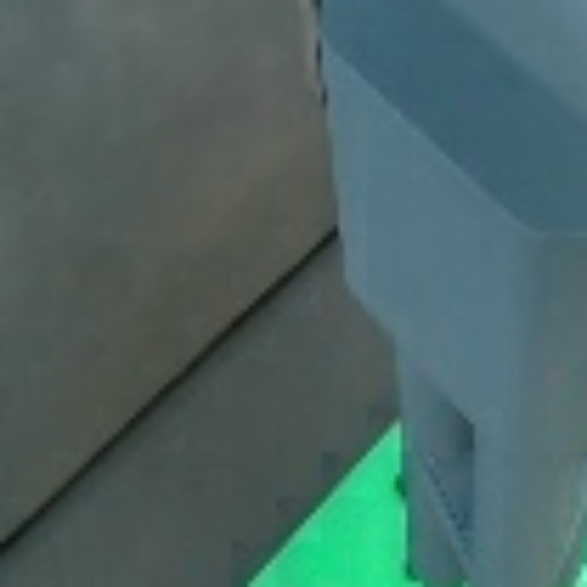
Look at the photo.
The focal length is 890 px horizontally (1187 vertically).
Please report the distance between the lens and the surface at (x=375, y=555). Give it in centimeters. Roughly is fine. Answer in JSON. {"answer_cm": 37}
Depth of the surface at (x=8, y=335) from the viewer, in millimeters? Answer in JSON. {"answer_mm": 431}
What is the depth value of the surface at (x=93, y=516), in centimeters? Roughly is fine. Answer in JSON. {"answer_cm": 45}
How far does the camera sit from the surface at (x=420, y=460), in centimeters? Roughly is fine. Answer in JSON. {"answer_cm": 22}
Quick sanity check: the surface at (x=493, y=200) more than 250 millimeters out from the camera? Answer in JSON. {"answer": false}
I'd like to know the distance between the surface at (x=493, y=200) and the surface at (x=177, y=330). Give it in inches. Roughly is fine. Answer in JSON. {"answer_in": 14}
